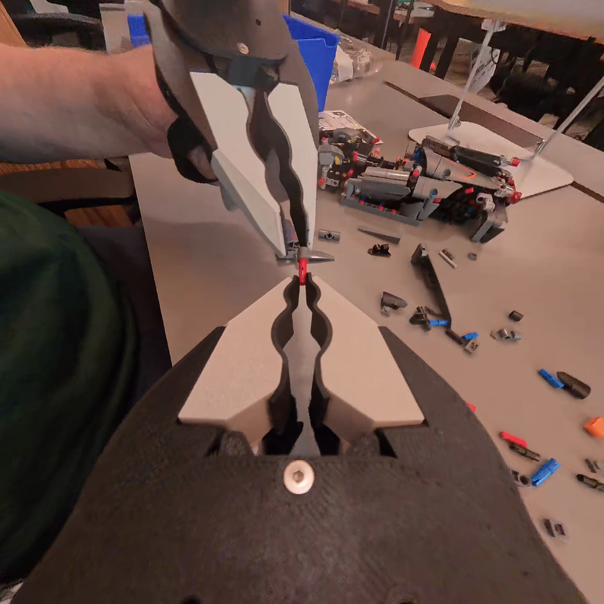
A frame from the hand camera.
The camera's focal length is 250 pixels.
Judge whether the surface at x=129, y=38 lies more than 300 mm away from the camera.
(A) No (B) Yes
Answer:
(B)
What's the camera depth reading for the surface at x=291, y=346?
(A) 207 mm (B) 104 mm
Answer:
(A)
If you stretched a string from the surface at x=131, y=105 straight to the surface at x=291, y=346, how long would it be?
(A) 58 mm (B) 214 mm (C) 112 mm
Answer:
(B)
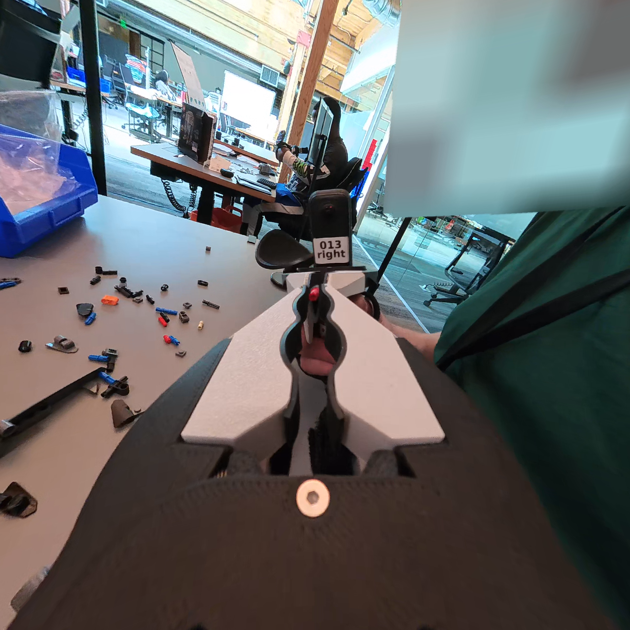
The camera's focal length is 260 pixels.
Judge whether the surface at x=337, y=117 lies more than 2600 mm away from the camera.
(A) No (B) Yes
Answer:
(A)
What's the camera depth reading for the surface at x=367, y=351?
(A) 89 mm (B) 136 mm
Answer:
(A)
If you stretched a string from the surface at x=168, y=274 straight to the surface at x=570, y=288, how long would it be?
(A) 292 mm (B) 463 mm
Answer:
(B)
